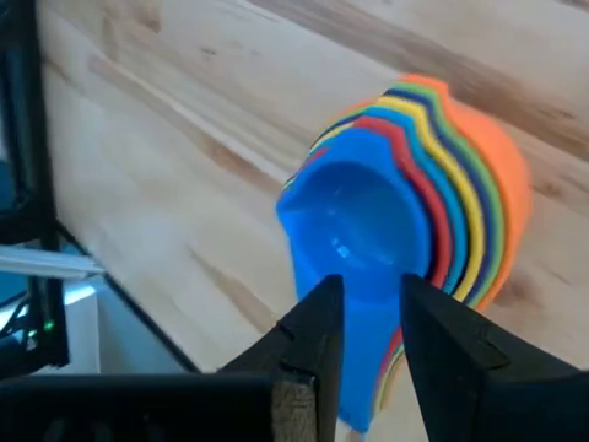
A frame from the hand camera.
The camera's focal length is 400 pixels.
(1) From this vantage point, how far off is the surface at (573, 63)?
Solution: 13.2 cm.
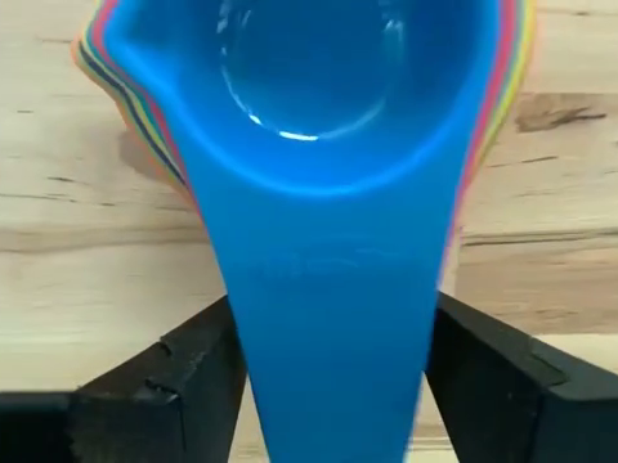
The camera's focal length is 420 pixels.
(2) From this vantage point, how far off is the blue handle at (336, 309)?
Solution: 7.6 cm.
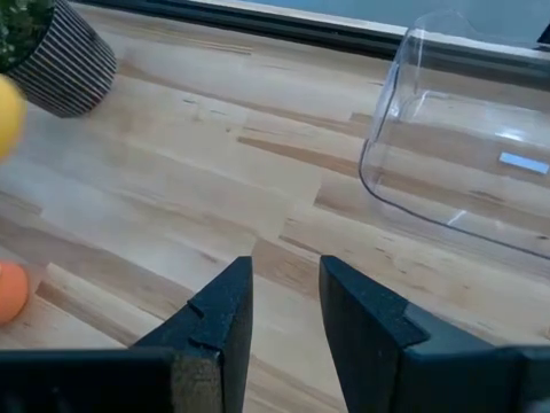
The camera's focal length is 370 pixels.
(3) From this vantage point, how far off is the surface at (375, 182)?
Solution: 39.4 cm.
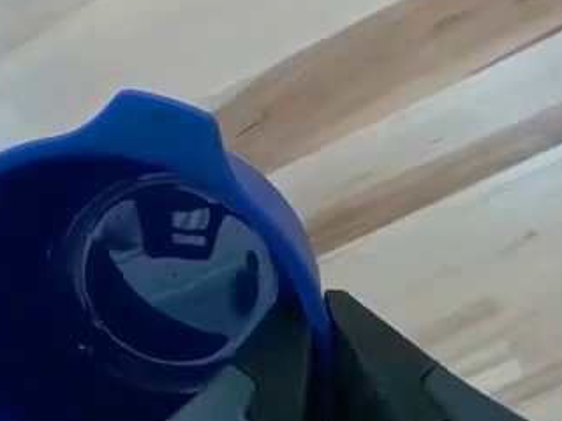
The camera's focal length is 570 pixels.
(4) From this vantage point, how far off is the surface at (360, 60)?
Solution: 25.8 cm.
